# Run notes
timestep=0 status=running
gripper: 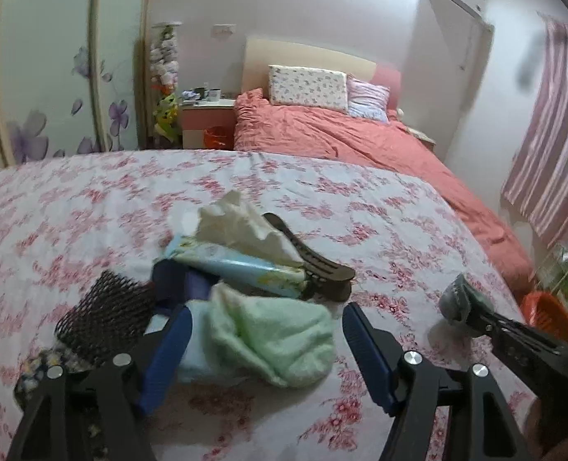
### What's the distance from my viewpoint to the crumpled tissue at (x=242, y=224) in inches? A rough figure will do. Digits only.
8

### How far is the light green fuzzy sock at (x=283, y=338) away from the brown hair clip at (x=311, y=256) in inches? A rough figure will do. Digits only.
4

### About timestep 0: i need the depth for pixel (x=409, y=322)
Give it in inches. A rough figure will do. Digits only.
8

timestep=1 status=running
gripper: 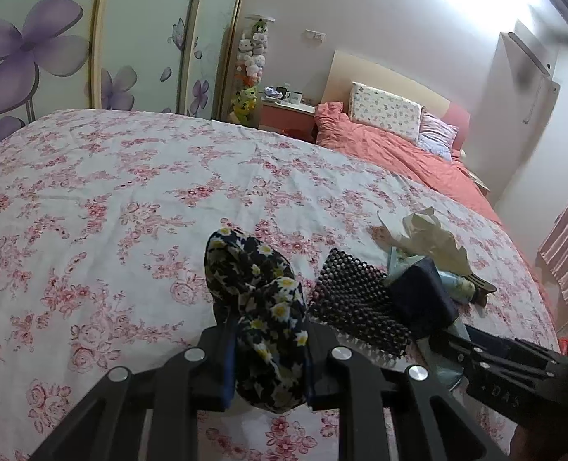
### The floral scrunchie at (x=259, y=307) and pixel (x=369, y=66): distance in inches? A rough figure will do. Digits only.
90

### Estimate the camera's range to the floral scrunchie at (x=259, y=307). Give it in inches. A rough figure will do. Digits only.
4

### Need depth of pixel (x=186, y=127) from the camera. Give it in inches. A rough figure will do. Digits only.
15

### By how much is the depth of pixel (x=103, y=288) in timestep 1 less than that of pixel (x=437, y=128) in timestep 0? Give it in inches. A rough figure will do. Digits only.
89

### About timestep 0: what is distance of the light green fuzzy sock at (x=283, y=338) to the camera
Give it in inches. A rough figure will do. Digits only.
5

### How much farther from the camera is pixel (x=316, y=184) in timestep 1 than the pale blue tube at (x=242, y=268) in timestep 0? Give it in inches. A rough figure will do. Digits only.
5

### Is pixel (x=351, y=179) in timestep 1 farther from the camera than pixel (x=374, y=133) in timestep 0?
Nope

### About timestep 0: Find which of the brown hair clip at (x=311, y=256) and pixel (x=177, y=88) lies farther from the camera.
pixel (x=177, y=88)

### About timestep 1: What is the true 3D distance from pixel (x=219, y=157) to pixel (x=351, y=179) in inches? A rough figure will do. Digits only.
7

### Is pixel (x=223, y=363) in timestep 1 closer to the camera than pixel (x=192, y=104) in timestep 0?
Yep

